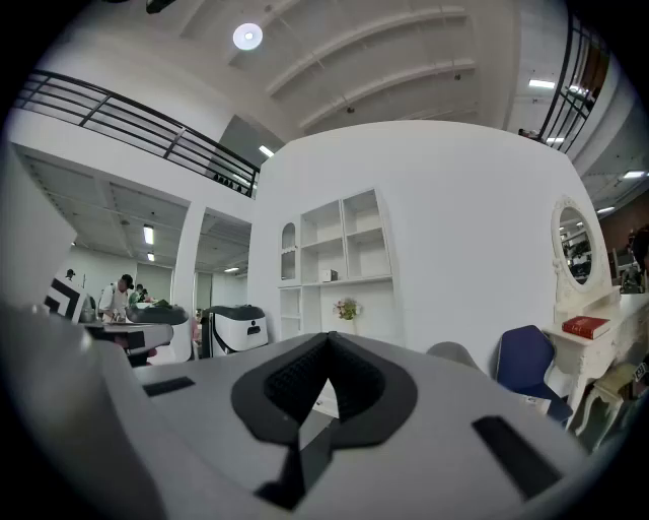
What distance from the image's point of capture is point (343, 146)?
5.057ft

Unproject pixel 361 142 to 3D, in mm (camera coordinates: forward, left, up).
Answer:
(1408, -380, 1265)

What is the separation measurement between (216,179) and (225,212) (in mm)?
809

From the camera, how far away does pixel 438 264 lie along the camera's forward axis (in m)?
0.90

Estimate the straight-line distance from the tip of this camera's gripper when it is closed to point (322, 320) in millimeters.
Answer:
1315

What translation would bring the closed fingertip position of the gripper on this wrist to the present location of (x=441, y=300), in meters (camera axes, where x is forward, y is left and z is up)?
(0.742, -0.759, -0.213)

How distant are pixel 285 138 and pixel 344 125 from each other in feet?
5.45

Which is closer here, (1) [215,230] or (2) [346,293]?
(2) [346,293]

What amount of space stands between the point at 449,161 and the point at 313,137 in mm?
1845

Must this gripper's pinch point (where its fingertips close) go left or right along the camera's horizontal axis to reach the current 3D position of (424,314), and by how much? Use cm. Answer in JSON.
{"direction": "right", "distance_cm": 66.0}

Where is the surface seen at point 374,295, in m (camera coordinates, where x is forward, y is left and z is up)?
(1.113, -0.364, -0.269)

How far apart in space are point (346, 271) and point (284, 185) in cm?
167.8

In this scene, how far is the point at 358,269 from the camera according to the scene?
1.14 meters

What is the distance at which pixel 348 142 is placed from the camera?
59.48 inches

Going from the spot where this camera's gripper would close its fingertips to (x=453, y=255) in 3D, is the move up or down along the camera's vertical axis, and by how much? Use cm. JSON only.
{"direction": "up", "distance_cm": 8.0}

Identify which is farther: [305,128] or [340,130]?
[305,128]

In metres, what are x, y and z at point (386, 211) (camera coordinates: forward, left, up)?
(1.149, -0.482, 0.380)

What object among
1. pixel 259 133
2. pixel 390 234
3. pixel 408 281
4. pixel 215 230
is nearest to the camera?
pixel 408 281

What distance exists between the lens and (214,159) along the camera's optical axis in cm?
202.0

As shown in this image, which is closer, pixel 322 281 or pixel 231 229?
pixel 322 281

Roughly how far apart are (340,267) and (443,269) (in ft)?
2.60

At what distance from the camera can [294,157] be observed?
6.708 ft

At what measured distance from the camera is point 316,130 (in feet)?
12.92

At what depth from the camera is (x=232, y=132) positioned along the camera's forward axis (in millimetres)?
2808

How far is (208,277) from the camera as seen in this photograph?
258.68 inches

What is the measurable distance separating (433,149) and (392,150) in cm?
36.7

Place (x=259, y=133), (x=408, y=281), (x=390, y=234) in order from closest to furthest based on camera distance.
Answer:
(x=408, y=281) → (x=390, y=234) → (x=259, y=133)
